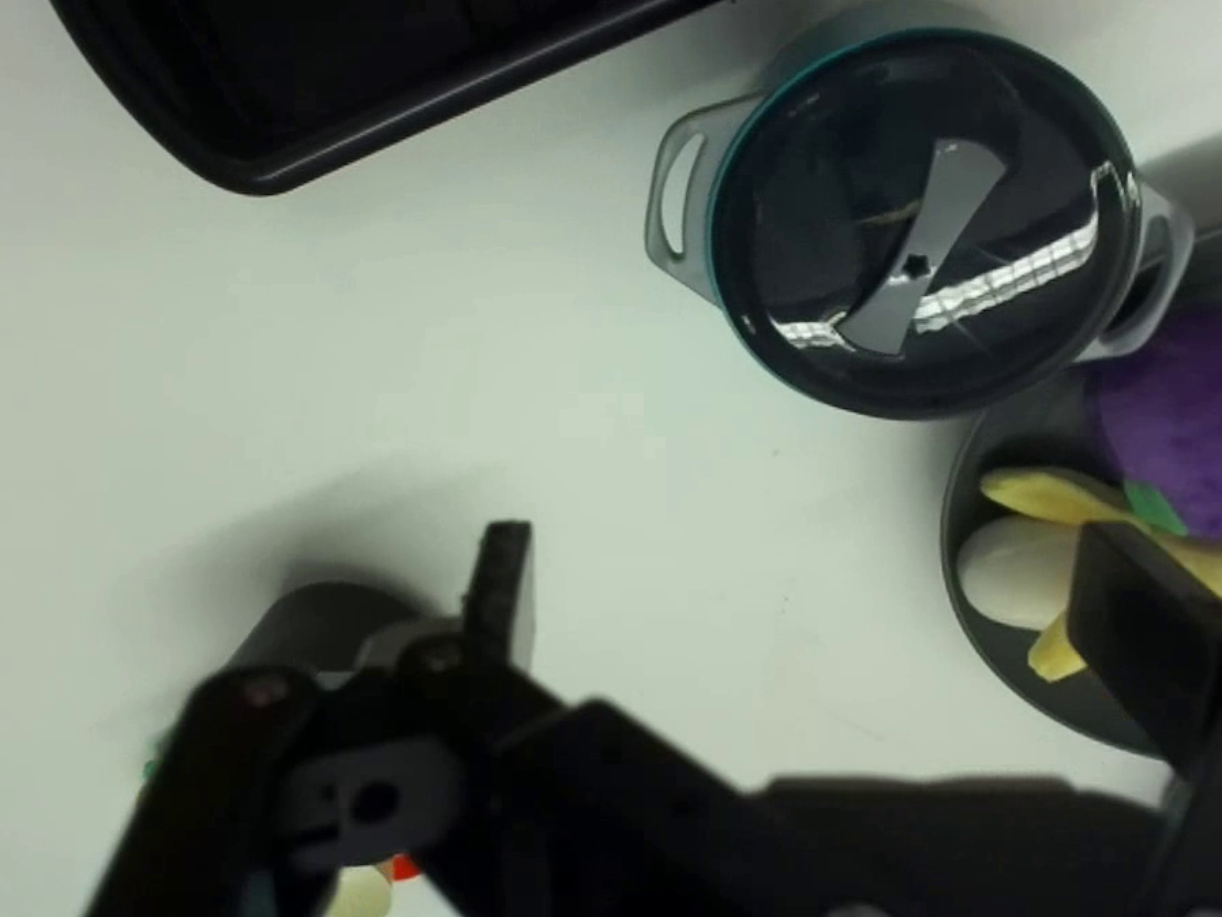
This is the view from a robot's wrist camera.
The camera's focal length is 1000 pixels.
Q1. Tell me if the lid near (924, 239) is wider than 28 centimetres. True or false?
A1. False

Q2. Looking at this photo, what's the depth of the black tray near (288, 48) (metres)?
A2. 0.367 metres

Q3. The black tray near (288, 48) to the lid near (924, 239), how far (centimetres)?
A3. 24.2 centimetres

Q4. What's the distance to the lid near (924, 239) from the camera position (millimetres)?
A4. 266 millimetres

